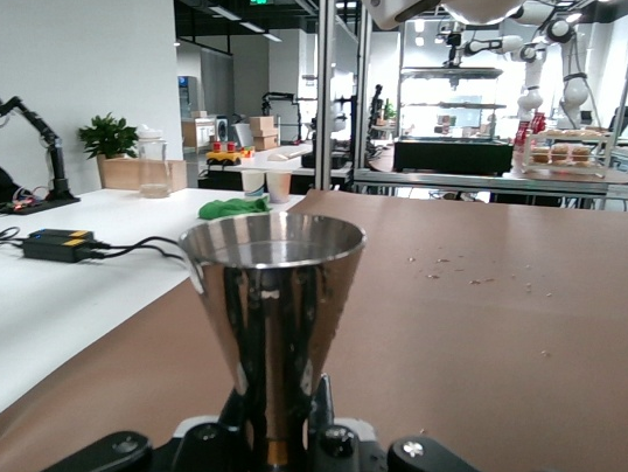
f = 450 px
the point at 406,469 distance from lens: 103 mm
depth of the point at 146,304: 604 mm
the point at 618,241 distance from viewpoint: 922 mm
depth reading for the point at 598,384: 425 mm
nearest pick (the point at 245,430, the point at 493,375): the point at 245,430
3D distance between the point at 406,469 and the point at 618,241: 1016 mm
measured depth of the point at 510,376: 437 mm
